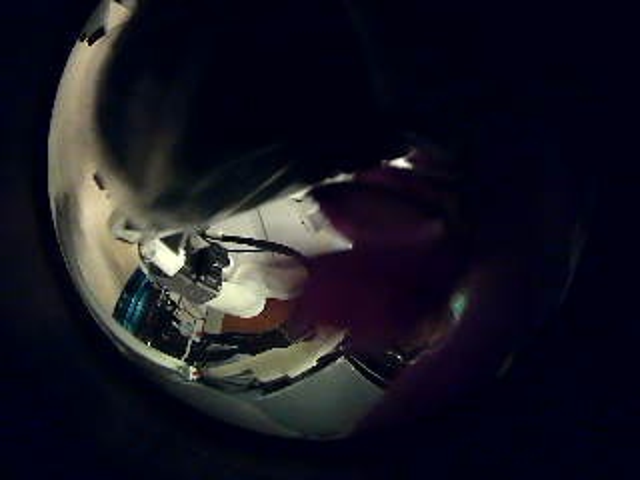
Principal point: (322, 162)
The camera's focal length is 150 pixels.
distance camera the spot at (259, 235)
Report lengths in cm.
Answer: 119.0 centimeters
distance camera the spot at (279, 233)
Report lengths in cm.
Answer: 121.1 centimeters
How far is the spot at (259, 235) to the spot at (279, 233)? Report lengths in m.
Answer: 0.183 meters
